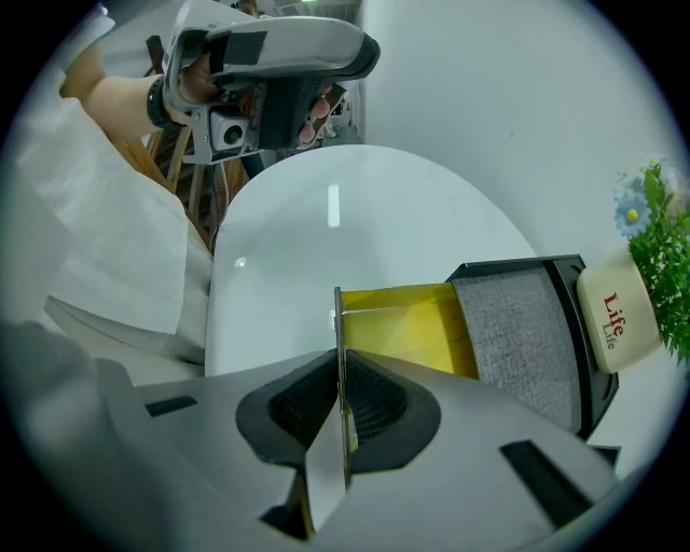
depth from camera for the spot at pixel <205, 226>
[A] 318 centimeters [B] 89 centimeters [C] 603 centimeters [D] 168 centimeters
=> B
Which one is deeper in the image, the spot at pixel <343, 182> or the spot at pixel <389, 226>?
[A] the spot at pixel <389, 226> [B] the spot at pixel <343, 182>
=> B
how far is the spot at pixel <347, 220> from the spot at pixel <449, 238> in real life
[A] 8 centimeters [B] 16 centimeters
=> B
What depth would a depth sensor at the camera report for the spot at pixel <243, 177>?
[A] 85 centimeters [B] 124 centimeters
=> B
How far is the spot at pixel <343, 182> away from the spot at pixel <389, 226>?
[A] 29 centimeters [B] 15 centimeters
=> B
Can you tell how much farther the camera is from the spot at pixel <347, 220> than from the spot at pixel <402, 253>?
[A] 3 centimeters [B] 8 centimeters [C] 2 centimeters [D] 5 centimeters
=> A
